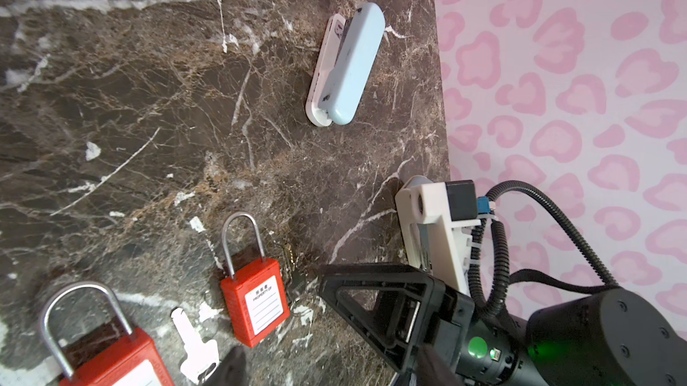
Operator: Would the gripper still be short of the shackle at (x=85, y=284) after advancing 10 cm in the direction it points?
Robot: No
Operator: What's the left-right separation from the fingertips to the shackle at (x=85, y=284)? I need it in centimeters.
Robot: Left: 11.7 cm
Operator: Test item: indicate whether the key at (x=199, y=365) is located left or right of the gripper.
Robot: Left
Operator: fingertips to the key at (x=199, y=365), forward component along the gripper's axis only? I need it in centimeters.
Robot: Around 7.1 cm
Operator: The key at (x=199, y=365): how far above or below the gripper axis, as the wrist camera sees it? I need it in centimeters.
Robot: Down: 10.1 cm
